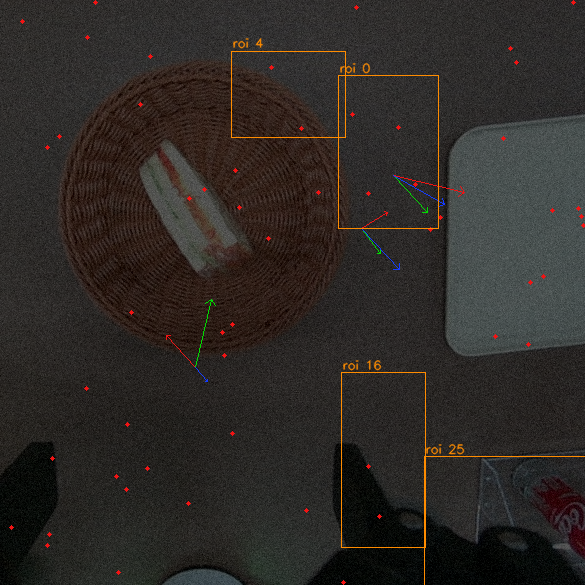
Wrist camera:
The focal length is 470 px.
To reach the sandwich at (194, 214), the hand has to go left.
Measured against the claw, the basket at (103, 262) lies left.
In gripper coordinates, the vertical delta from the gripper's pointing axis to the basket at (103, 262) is 3 cm up.
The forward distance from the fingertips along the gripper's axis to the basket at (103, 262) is 36 cm.
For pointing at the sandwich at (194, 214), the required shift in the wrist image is up.
